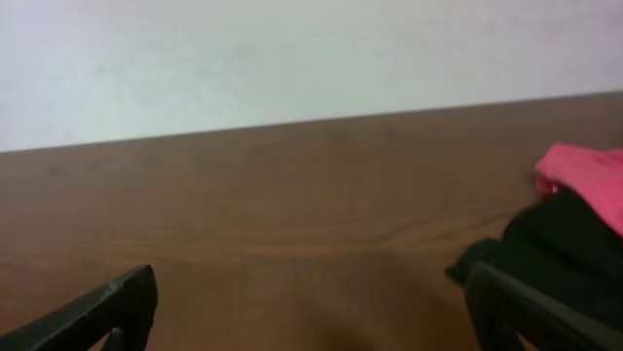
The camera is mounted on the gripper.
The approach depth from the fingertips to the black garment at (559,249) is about 15 centimeters.
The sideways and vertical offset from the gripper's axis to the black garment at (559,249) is 22 centimeters right and 10 centimeters down.
